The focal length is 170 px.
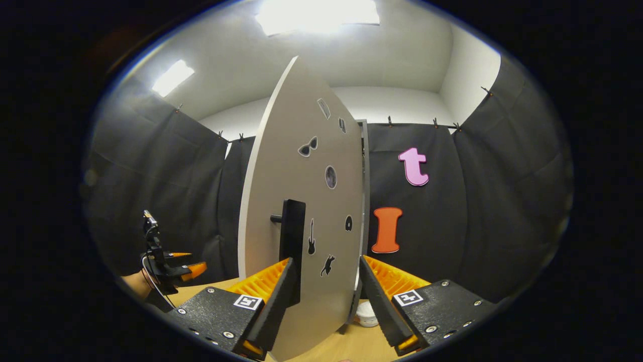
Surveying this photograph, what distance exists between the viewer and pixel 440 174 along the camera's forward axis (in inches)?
26.31

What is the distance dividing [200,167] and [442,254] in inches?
65.70

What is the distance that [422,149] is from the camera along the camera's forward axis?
73.2 centimetres

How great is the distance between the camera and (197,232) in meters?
0.832

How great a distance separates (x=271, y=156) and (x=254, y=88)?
2.246 meters

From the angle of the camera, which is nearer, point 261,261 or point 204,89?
point 261,261

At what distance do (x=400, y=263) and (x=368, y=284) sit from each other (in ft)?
2.328

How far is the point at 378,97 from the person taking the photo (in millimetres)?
1586

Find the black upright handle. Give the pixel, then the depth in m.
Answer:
(292, 236), 0.152 m

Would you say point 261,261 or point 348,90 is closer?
point 261,261

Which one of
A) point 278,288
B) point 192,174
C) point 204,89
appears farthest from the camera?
point 204,89

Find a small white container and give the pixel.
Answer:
(365, 314)

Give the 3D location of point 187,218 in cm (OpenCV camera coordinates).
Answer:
(-96.9, 27.5, 82.7)

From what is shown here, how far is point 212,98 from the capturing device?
4.897 ft

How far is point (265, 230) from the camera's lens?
144mm

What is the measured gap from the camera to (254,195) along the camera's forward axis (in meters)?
0.141

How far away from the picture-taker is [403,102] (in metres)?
1.476

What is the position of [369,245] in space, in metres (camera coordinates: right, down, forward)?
(0.228, 0.330, 0.703)

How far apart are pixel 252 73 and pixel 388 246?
7.691 ft
